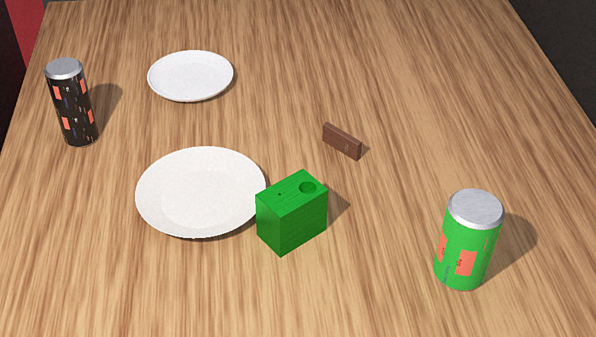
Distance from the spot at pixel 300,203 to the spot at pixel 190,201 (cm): 18
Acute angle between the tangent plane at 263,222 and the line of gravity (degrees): 0
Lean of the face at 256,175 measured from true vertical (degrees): 59
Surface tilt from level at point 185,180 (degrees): 0
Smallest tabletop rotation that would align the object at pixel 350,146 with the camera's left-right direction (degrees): 43
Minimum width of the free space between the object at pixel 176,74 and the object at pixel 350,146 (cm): 19
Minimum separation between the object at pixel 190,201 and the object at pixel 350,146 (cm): 13
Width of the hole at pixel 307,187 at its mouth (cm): 2
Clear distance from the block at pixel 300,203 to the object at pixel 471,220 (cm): 15
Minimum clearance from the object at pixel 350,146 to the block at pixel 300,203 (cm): 13
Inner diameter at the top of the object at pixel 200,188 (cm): 18
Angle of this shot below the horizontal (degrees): 43
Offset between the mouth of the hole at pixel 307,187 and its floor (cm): 1
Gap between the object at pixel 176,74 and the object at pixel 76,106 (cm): 11
